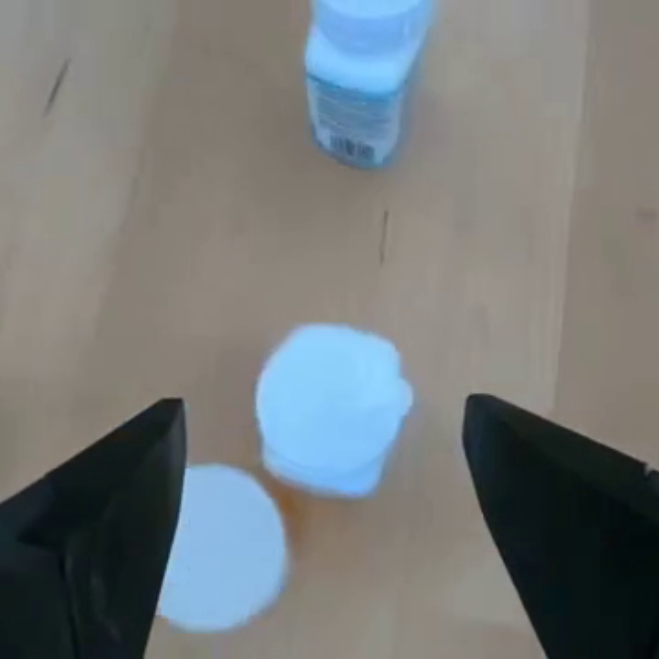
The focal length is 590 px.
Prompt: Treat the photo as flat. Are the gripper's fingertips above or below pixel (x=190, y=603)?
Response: above

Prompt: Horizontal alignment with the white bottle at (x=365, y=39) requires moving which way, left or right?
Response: right

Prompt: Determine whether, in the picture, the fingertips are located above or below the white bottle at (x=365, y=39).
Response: below

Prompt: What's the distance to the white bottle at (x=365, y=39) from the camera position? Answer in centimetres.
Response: 18.7 centimetres

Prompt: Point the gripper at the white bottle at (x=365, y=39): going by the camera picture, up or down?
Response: up

